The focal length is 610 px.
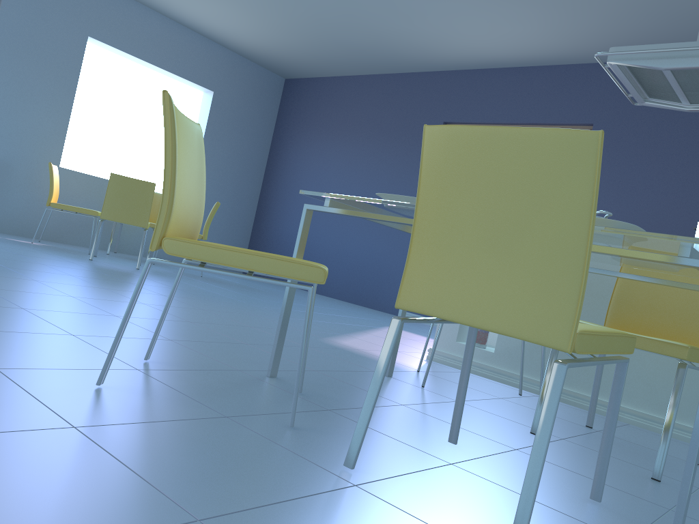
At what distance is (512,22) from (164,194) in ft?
13.4

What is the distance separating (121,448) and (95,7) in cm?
578

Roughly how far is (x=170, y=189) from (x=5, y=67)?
16.0 ft

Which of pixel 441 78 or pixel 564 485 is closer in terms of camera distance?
pixel 564 485

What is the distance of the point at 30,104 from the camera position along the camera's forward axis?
5.44 meters

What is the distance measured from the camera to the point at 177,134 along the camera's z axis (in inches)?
56.3

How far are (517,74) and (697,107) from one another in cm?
266

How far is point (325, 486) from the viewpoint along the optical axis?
108 cm

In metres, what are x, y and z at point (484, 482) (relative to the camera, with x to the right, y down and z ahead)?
(0.29, 0.48, 1.31)

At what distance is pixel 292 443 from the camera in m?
1.29

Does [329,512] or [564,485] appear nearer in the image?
[329,512]

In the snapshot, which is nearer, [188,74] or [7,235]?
[7,235]

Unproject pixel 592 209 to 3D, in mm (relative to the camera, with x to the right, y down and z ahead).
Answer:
(405, -88, 1007)

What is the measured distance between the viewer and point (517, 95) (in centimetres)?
551

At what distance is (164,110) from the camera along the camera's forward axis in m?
1.40

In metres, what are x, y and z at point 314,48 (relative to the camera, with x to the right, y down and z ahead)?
(-0.36, -2.21, 6.24)

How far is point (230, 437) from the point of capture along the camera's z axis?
1.24 m

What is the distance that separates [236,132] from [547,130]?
21.3ft

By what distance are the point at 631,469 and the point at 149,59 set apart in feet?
19.5

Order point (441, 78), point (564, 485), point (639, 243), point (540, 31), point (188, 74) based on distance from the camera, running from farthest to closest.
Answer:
point (188, 74), point (441, 78), point (540, 31), point (564, 485), point (639, 243)

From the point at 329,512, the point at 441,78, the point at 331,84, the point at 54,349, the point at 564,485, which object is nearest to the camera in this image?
the point at 329,512

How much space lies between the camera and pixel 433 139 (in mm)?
1173

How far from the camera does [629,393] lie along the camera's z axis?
8.33 feet
